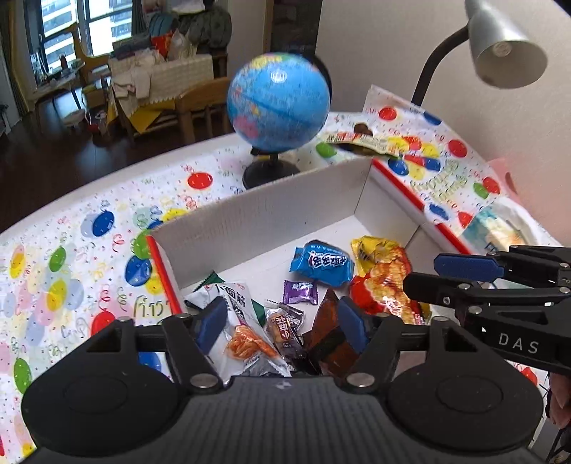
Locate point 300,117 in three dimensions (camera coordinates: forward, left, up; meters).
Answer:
(0.291, -0.021, 0.141)

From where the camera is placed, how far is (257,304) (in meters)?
0.29

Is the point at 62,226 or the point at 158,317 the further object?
the point at 62,226

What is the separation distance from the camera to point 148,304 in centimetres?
28.5

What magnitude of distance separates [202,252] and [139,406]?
240 mm

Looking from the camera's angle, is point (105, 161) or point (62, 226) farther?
point (105, 161)

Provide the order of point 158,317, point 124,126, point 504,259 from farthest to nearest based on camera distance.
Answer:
point 124,126 → point 158,317 → point 504,259

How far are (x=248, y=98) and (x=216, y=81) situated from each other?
498mm

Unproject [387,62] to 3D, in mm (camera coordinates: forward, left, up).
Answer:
(690, -341, 575)

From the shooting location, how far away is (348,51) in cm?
79.3

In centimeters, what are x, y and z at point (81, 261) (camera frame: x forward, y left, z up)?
(30.9, 29.5, -3.4)

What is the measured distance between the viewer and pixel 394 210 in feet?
1.05

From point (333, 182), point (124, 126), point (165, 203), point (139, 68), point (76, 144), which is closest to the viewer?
point (333, 182)

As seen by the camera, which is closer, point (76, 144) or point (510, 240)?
point (510, 240)

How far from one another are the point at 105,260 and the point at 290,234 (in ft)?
0.86

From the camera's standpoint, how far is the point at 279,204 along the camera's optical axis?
0.967ft

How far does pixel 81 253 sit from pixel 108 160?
69.11 inches

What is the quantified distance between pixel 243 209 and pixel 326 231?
0.15 meters

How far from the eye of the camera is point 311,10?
2977 millimetres

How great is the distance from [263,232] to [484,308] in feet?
0.82

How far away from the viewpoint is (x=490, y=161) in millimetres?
493

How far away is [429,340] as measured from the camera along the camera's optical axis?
0.257 ft

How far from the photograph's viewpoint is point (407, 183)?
18.14 inches
